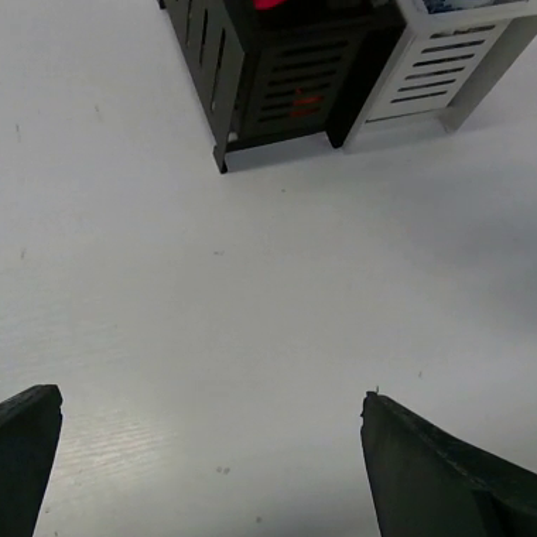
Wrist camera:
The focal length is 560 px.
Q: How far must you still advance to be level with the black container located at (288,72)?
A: 11.1 in
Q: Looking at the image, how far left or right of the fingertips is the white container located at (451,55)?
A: 6.2 in to the right
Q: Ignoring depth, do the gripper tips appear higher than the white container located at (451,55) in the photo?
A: no
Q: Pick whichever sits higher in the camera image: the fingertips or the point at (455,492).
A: the fingertips
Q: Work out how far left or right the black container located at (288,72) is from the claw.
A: 1.6 in to the right
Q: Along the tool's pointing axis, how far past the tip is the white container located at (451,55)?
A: 12.5 in
